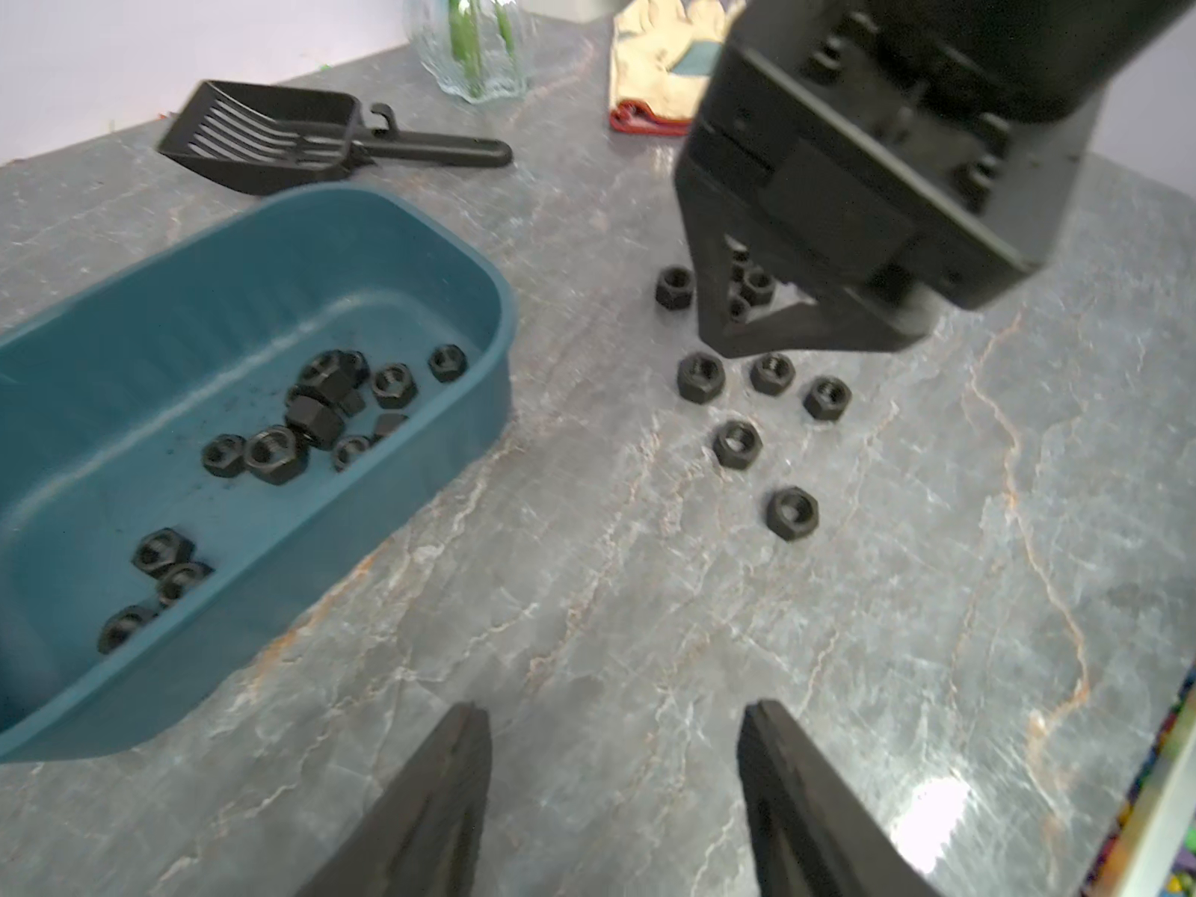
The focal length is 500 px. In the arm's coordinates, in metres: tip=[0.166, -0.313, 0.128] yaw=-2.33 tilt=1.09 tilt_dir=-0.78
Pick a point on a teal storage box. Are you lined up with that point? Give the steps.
Teal storage box: at (51, 437)
Spot straight below the gripper: (596, 773)
Offset right in the image ~ -0.254 m
Offset up in the image ~ 0.122 m
Image right, in the arm's axes = (cos(yaw), sin(yaw)) = (cos(-2.33), sin(-2.33)) = (-0.688, -0.725)
Image up, in the arm's axes = (-sin(yaw), cos(yaw)) = (0.725, -0.688)
Move = offset right * image right + offset up * image up = -0.254 * (-0.688, -0.725) + 0.122 * (0.725, -0.688) = (0.263, 0.100) m
New position = tip + move = (0.166, -0.313) + (0.263, 0.100) = (0.429, -0.213) m
Length of the move = sqrt(0.263**2 + 0.100**2) = 0.281 m
Lined up (within 0.02 m)? 0.281 >= 0.02, so no
